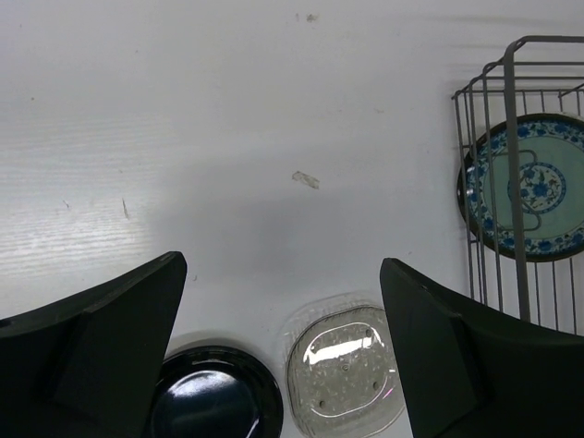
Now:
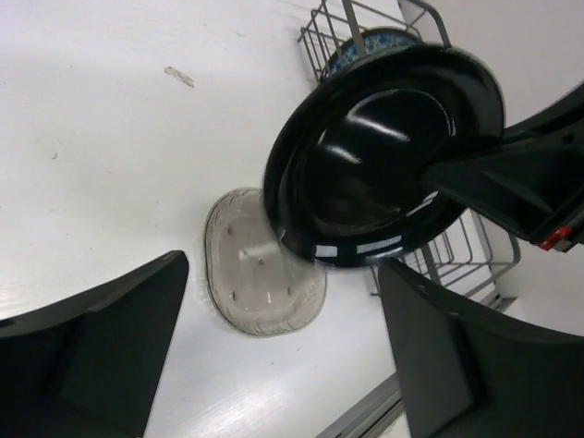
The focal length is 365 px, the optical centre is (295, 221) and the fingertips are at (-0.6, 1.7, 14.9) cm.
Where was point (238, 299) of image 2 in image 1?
[326, 406]
